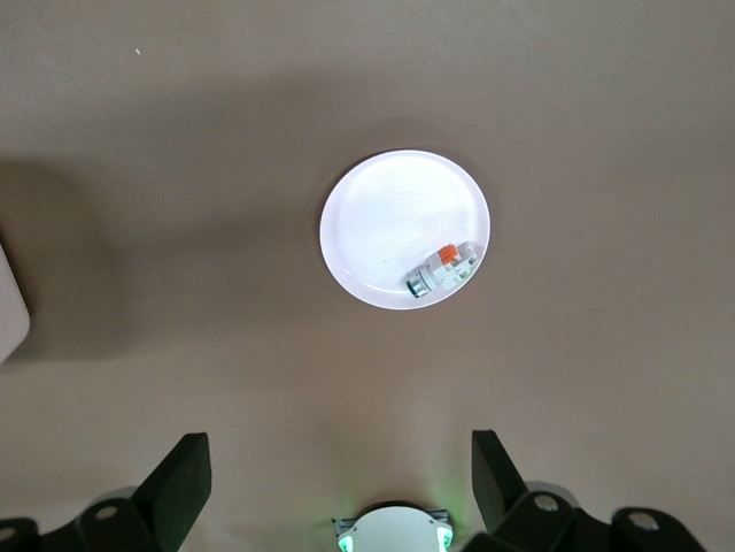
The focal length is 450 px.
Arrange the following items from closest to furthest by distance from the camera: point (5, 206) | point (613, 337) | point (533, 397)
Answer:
point (5, 206), point (613, 337), point (533, 397)

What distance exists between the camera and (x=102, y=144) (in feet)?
1.483

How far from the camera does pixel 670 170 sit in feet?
1.562

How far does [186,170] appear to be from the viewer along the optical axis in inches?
18.34

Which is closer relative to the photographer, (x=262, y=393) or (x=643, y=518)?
(x=643, y=518)

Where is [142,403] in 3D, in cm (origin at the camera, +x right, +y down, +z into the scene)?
(-31.2, 17.2, 60.7)

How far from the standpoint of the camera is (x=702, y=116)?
45.2cm

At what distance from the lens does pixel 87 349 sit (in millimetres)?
565

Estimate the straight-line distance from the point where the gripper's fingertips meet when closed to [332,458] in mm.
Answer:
543

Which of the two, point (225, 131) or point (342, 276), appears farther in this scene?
point (342, 276)

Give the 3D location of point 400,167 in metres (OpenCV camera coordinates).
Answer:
(0.031, -0.115, 0.463)

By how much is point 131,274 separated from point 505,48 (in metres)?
0.472

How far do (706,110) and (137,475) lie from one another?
871mm

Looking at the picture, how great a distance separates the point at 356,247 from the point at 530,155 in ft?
0.688

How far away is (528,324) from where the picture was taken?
1.847ft

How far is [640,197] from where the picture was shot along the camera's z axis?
490 mm

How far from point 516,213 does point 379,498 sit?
19.56 inches

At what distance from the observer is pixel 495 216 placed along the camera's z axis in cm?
49.7

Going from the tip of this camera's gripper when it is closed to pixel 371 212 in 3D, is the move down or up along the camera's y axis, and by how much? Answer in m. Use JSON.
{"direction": "up", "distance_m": 0.131}

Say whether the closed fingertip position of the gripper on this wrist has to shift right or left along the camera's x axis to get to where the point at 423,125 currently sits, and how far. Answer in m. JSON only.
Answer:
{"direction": "right", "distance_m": 0.065}

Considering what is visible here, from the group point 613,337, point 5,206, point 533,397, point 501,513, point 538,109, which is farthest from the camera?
point 533,397

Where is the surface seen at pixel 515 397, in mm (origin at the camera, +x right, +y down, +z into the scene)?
(202, 166, 616)

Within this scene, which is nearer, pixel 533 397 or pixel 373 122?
pixel 373 122

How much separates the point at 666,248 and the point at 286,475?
1.985ft

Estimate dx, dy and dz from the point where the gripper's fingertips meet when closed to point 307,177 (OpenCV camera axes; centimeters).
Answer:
(-5.6, -16.6, 30.8)

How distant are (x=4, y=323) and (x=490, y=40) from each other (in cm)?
58.3

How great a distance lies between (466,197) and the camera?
1.569 ft
